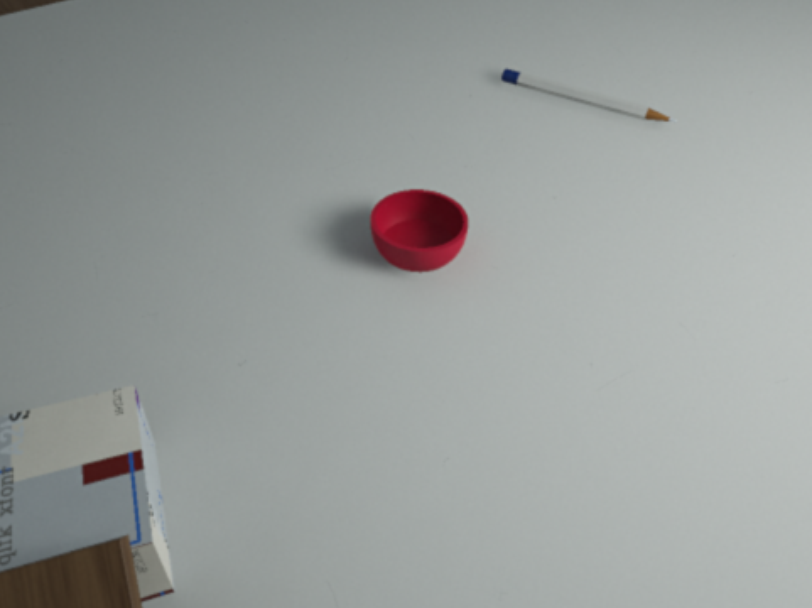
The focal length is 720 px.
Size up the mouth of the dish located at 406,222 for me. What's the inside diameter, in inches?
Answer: 2
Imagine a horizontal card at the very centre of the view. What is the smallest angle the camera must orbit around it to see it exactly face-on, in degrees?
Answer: 44
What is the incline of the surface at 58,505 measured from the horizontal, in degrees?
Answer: 0
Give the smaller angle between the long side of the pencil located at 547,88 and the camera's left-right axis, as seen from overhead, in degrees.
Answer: 27
